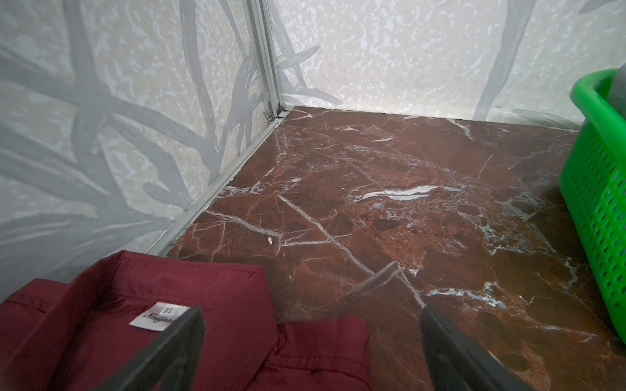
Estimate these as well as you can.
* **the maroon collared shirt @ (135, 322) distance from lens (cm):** 15
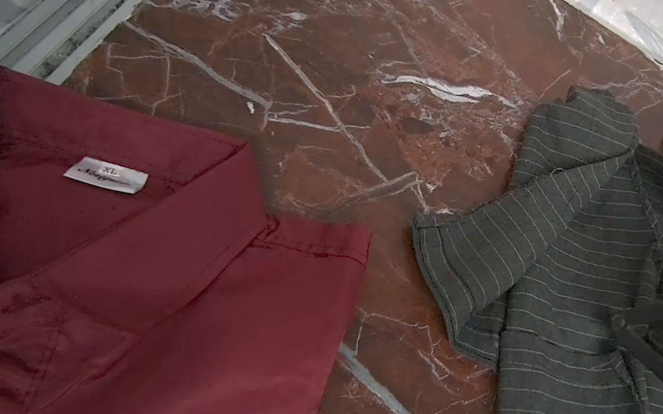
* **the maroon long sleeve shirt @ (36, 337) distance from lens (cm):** 27
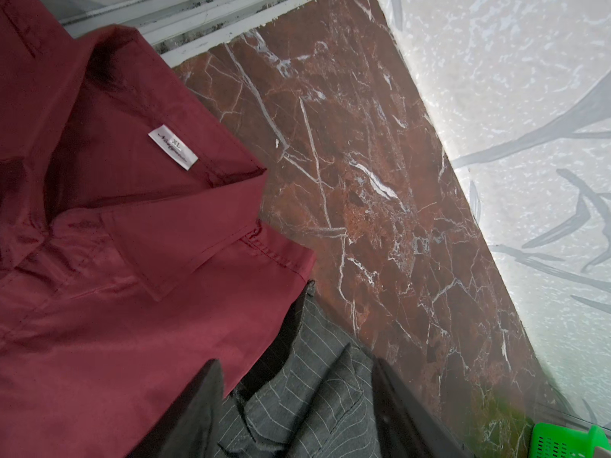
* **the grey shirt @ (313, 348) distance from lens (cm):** 23
